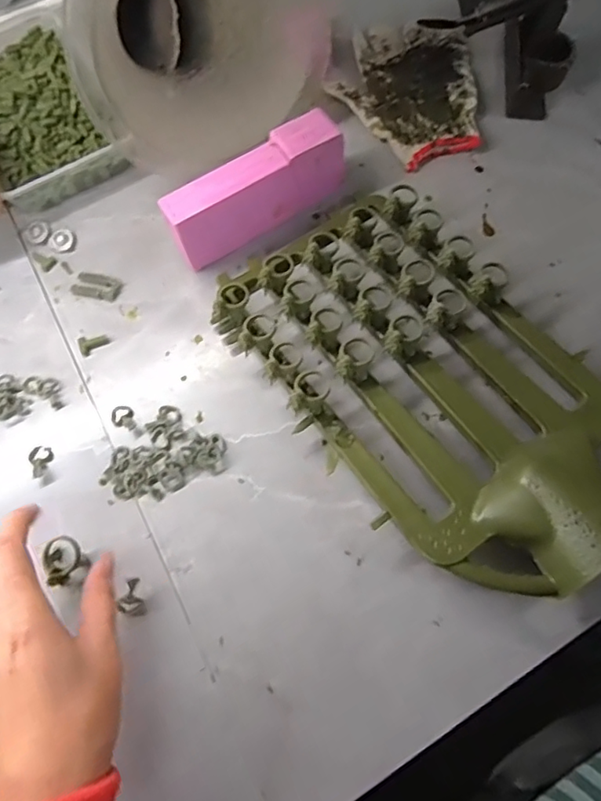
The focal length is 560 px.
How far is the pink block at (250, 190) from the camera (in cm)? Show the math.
Edge pixels: (174, 236), (343, 139)
Real size ≈ 16.9 cm
Apparent size = √((343 - 174)² + (236 - 139)²) = 195 px
Distance = focal length · real size / apparent size = 560 · 16.9 / 195 = 48.5 cm
